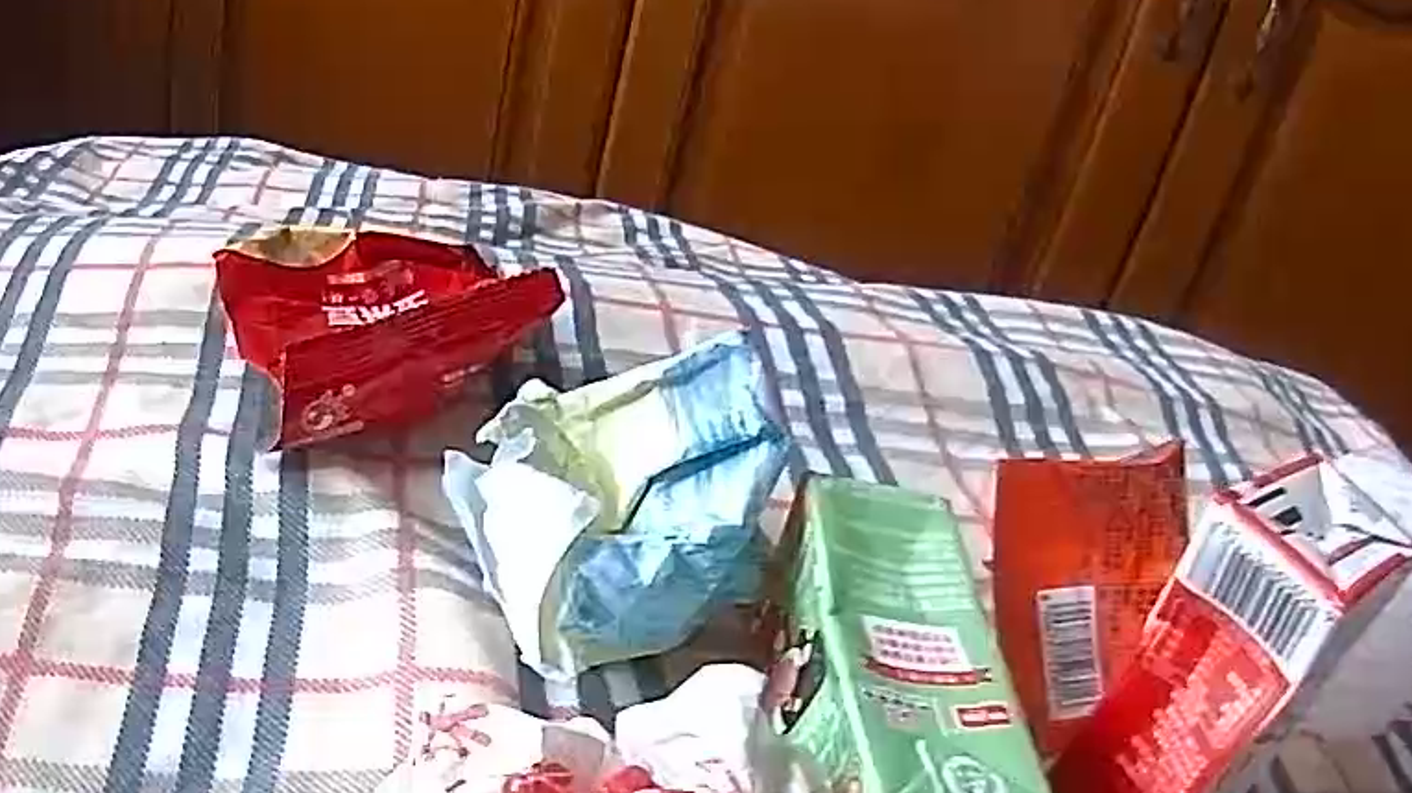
### Which side of the image, right or left, is farther from the red-and-white carton at [1292, 557]?
left

### To find the red snack wrapper at [370, 323] in a copy of this photo rotated 180 degrees, should you look on the left or right?
right

### Where would the red snack wrapper at [370, 323] land, top or bottom, once the image is given a quarter-turn clockwise?
top

